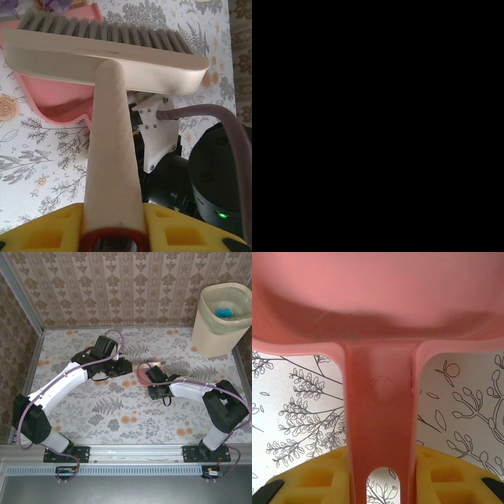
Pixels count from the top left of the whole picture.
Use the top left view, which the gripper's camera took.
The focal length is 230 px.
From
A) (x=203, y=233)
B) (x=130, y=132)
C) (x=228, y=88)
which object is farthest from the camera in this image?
(x=228, y=88)

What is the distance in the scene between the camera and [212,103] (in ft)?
1.766

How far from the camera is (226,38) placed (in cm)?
57.5

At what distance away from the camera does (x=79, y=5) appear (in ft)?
0.995

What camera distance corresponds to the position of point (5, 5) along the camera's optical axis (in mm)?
240

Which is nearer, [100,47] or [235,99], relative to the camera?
[100,47]

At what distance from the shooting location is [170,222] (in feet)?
0.238

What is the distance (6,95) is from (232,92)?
1.784ft

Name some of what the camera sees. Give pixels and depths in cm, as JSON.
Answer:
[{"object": "brush", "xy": [110, 56], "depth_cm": 15.2}, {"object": "pink dustpan", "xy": [57, 103], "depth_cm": 28.1}]

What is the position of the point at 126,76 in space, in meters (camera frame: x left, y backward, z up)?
(0.000, -0.164, 0.035)

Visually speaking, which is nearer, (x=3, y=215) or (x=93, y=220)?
(x=93, y=220)

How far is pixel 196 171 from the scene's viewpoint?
143mm

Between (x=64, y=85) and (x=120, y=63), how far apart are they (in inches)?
5.87

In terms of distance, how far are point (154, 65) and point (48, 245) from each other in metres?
0.128

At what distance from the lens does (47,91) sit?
27.2 cm

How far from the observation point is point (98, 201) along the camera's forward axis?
0.079 metres

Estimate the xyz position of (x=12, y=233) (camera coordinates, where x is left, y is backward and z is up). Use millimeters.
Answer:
(34, -65, -33)
